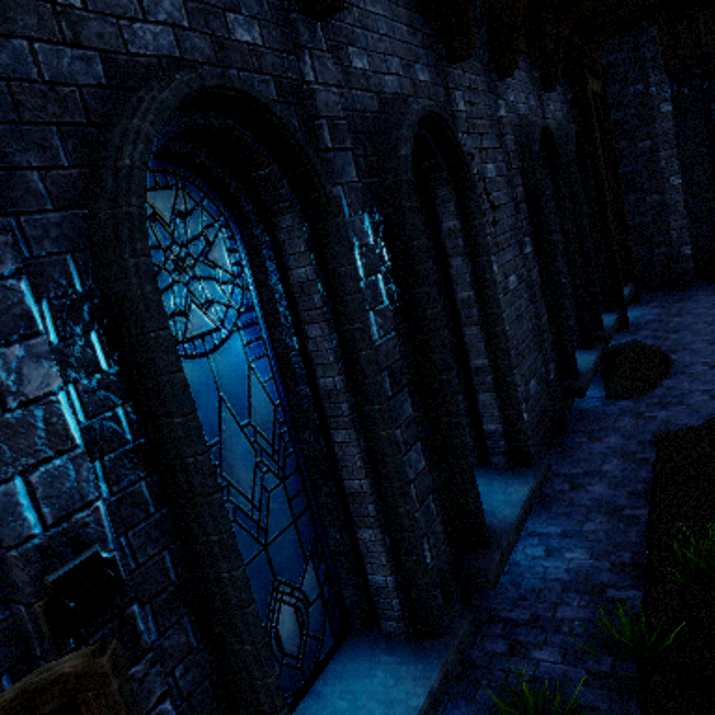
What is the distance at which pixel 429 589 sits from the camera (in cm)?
452

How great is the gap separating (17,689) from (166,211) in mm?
2612

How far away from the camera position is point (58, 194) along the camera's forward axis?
2.50m

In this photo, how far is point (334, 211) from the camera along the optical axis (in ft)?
12.9

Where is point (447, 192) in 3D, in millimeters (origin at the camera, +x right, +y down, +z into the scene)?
(949, -1767, 6470)

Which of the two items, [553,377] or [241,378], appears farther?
[553,377]

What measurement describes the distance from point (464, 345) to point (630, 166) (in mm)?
13309

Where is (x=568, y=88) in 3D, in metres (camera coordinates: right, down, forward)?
(4.56, -5.86, 13.35)

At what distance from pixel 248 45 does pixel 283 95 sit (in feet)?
1.31

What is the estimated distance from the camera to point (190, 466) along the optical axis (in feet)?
8.85

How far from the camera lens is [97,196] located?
102 inches

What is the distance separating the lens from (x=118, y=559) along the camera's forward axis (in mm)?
2451

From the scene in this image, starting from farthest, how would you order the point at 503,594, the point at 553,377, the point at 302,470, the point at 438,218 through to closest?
the point at 553,377 > the point at 438,218 > the point at 503,594 > the point at 302,470

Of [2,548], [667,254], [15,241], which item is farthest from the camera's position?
[667,254]

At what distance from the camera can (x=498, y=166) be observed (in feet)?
27.1

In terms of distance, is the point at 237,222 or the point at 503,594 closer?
the point at 237,222

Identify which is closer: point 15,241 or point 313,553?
point 15,241

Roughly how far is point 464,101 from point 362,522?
5.37 metres

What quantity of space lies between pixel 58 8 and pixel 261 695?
3.40 metres

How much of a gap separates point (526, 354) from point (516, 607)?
145 inches

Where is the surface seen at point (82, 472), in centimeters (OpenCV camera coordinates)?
(-114, 47, 239)

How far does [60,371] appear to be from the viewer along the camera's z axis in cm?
242

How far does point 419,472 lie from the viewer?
5.06 meters
